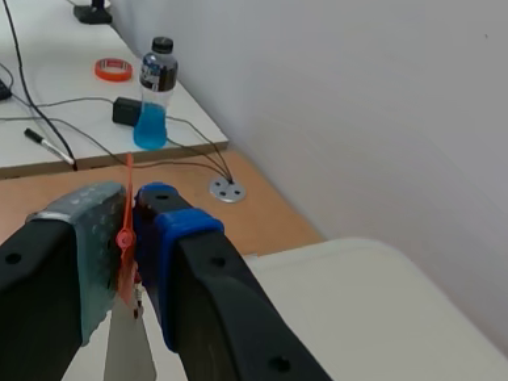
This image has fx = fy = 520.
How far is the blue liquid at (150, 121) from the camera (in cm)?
105.2
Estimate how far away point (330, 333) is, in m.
0.491
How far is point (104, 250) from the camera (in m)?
0.116
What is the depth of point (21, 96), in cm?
111.6
